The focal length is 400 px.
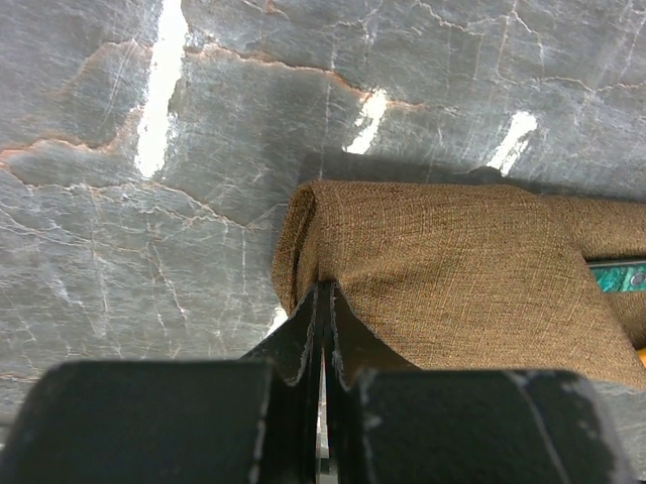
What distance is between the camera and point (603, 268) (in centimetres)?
15.5

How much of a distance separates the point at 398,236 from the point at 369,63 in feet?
0.18

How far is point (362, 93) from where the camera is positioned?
12.6cm

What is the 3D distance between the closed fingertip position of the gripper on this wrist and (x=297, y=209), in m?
0.03

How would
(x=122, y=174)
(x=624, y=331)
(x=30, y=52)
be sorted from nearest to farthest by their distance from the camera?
1. (x=30, y=52)
2. (x=122, y=174)
3. (x=624, y=331)

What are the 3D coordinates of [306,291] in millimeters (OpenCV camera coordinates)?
(-8, 16, 134)

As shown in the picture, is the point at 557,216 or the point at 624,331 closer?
the point at 557,216

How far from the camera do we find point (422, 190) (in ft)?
0.45

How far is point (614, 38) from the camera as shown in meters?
0.13

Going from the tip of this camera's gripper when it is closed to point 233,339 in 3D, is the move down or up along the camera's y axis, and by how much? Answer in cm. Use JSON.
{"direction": "down", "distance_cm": 2.3}

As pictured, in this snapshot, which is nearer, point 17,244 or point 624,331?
point 17,244

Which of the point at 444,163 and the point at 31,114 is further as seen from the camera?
the point at 444,163

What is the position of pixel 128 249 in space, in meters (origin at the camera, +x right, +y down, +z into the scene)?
(-0.072, 0.002, 0.142)

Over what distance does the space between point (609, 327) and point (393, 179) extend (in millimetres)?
106

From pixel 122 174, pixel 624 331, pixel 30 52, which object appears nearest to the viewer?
pixel 30 52

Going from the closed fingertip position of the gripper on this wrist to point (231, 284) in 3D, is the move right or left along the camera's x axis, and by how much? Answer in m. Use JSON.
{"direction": "left", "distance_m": 0.037}

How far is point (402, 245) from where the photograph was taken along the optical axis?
0.13 m

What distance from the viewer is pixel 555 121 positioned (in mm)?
140

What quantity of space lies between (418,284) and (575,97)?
8.6 cm

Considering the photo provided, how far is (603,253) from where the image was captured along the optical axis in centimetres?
15.3

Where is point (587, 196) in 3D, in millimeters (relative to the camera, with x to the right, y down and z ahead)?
(106, -19, 159)

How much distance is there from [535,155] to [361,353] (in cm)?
10.9

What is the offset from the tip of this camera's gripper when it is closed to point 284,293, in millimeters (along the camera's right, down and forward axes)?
(-16, 1, 5)

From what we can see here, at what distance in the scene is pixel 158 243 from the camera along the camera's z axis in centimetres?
14.2

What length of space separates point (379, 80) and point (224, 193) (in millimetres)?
63

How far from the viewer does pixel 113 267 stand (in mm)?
145
